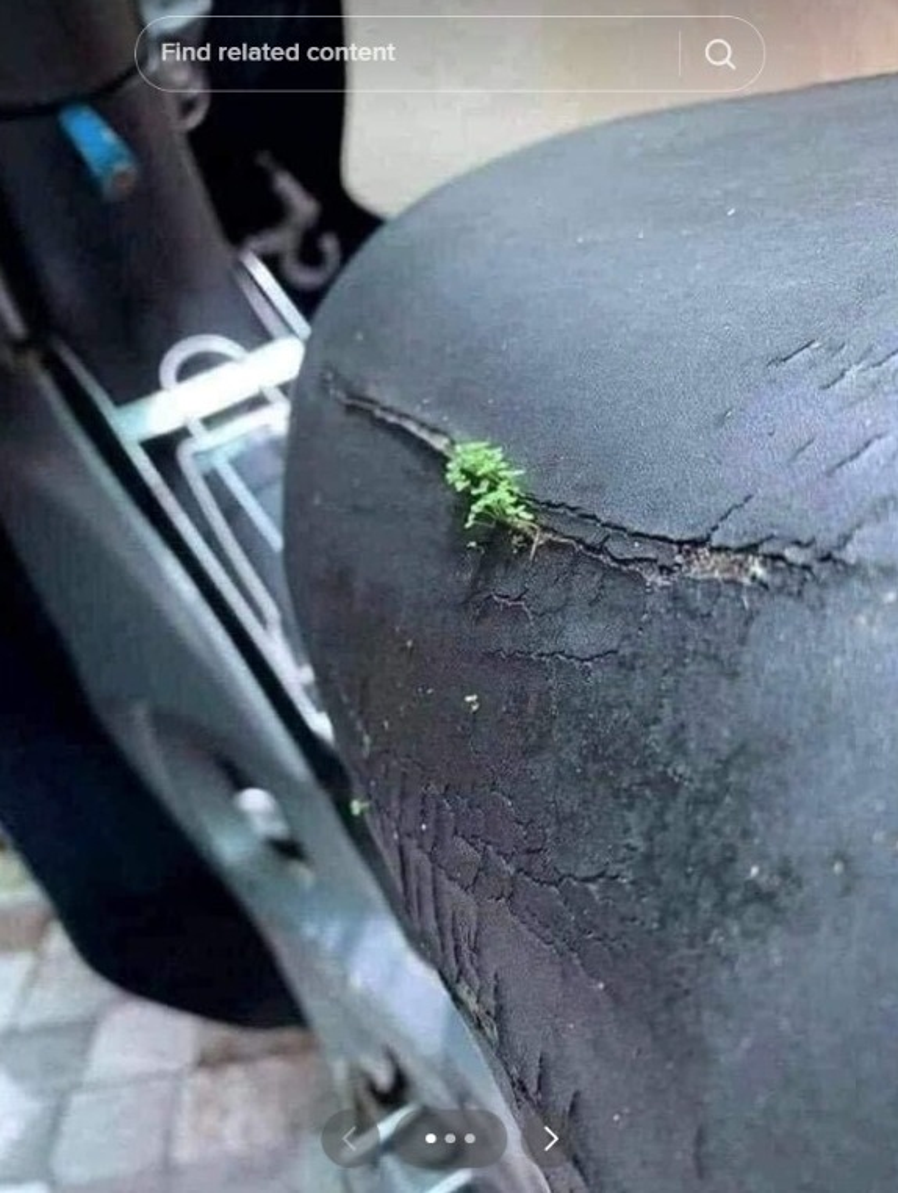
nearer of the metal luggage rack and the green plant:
green plant
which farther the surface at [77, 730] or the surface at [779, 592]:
surface at [77, 730]
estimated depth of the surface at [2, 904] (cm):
141
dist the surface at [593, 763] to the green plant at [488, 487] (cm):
9
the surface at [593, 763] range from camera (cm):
65
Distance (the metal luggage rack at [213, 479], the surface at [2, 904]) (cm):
45
